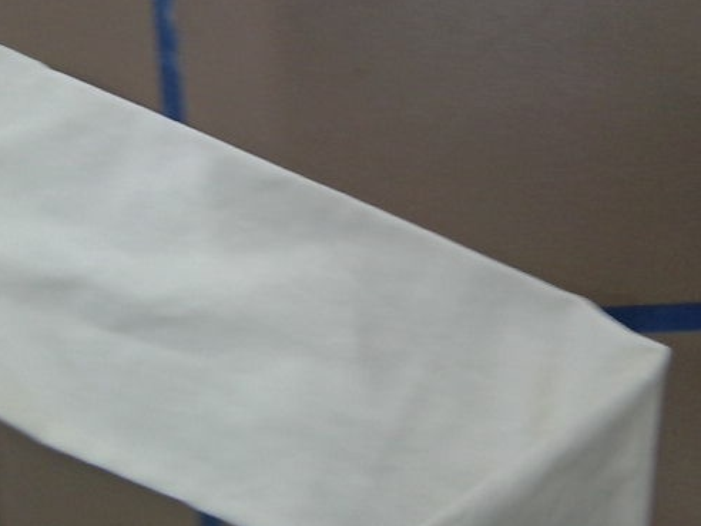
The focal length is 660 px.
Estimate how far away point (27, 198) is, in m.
0.29
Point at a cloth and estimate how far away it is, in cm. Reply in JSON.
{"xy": [197, 320], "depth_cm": 26.3}
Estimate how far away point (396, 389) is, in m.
0.25
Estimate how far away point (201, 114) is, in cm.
27.0
